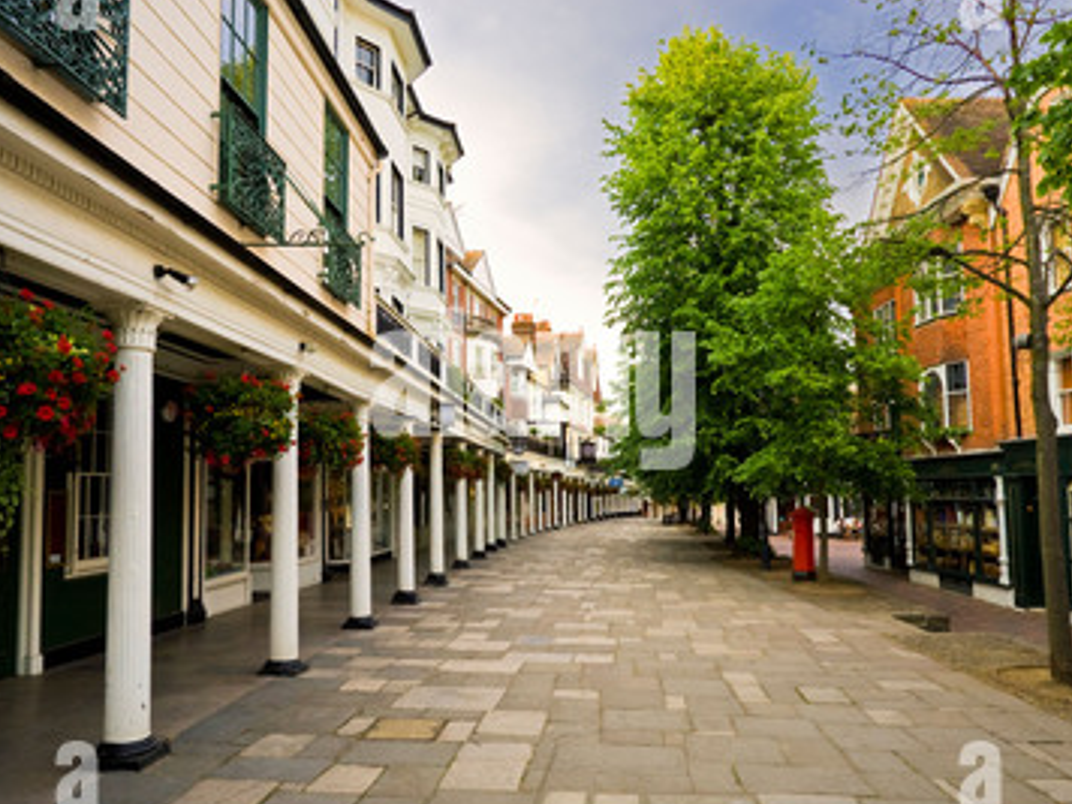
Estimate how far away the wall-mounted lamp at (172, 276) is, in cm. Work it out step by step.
Opposite edges: (152, 270), (197, 283)
Actual span ≈ 34.7 cm
Span in the image = √((197 - 152)² + (283 - 270)²) = 47 px
Focal length ≈ 690 px
Distance from the camera = focal length · actual span / span in the image = 690 · 34.7 / 47 = 509.4 cm
